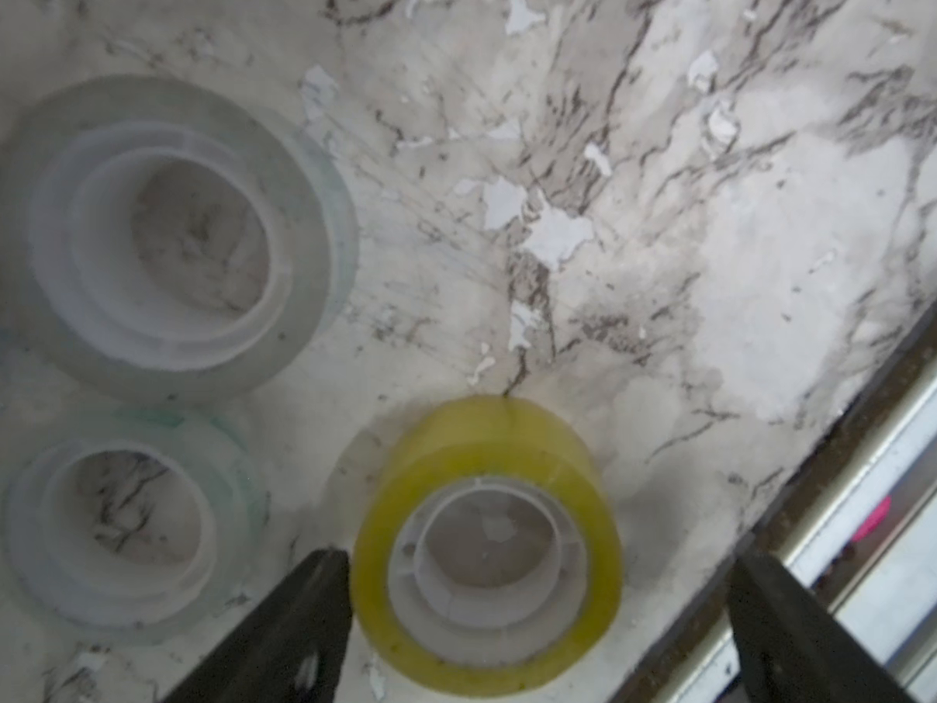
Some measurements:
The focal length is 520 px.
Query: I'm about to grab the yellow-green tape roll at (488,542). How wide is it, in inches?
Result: 1.8 inches
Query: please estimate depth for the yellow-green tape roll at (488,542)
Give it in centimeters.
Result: 10.7 centimeters
